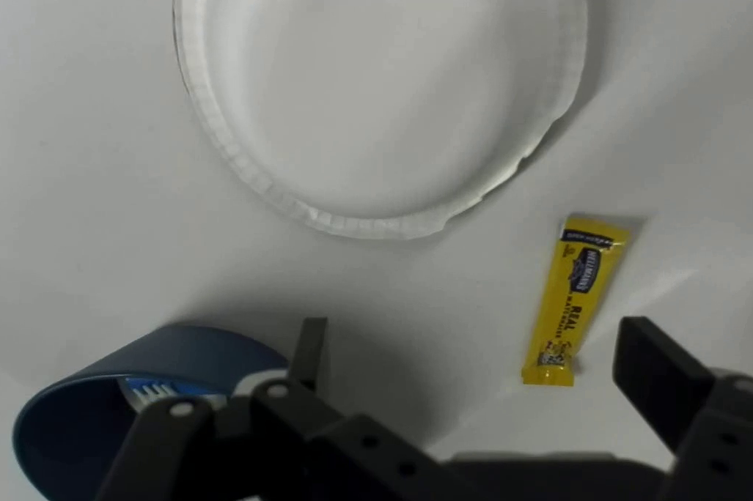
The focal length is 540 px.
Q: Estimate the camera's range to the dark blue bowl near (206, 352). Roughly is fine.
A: Depth: 273 mm.
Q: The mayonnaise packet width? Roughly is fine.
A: It's about 29 mm across.
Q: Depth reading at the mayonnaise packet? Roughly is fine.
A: Its depth is about 275 mm.
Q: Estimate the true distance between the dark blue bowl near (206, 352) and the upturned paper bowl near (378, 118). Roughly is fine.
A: Approximately 157 mm.
